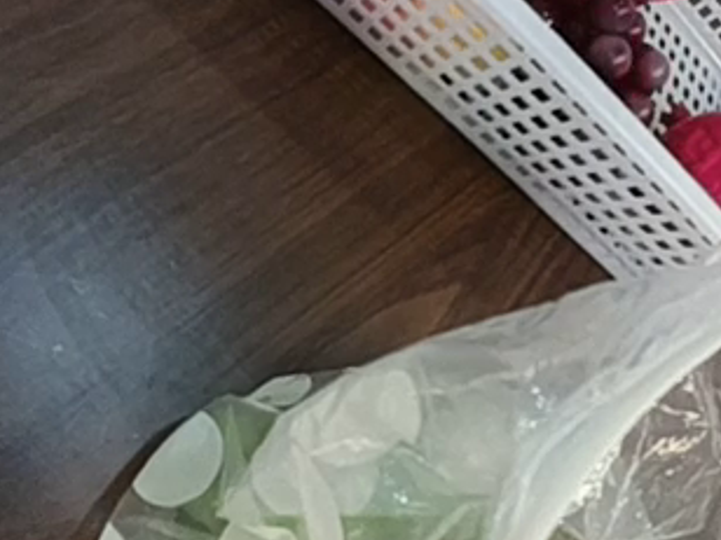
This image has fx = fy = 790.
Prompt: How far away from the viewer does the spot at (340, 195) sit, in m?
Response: roughly 0.303 m

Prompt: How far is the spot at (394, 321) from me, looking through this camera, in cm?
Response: roughly 30.3 cm

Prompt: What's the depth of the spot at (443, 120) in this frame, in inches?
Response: roughly 13.2 in

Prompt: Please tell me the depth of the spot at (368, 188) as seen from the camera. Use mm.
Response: roughly 310 mm

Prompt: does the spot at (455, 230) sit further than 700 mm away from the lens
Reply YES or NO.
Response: NO

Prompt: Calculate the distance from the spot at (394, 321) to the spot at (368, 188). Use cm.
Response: roughly 5.3 cm

